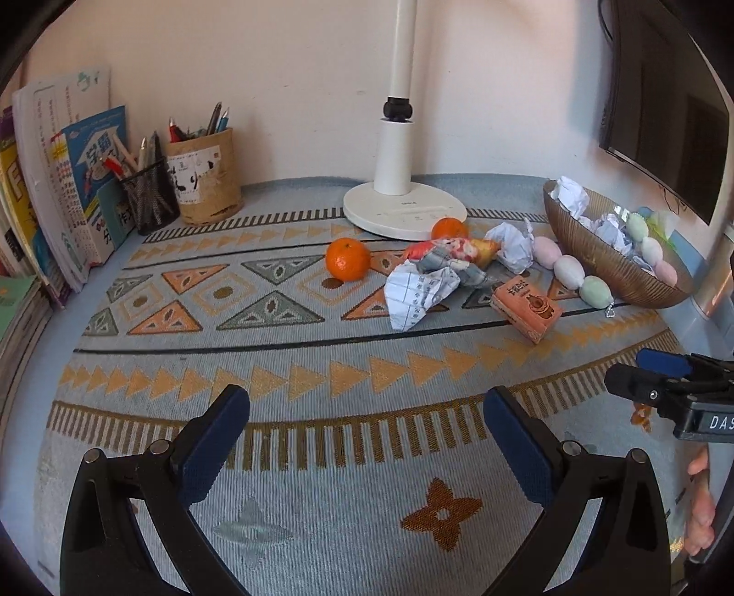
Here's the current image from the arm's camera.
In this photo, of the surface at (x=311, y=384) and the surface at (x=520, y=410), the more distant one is the surface at (x=311, y=384).
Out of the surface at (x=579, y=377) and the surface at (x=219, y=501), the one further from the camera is the surface at (x=579, y=377).
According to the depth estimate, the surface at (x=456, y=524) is 110 mm from the camera.
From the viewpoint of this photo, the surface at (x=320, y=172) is 394 mm away.
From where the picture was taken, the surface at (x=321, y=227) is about 316 mm away.
